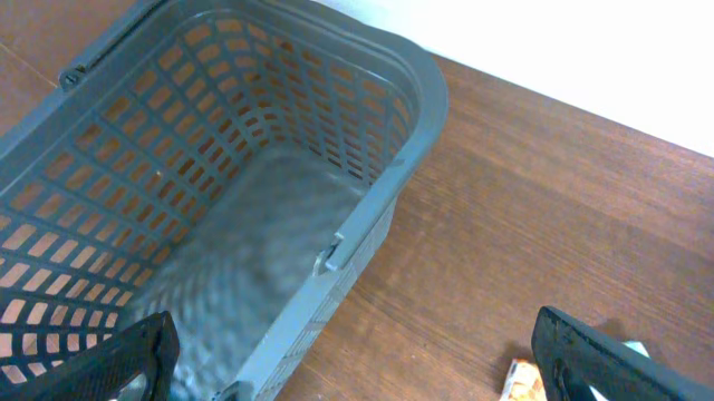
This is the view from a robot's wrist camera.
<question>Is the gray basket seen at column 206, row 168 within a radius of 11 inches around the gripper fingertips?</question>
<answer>No</answer>
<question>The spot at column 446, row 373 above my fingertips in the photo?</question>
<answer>No</answer>
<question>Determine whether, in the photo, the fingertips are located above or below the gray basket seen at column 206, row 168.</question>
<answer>Below</answer>
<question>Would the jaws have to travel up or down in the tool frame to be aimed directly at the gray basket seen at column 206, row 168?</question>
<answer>Down</answer>
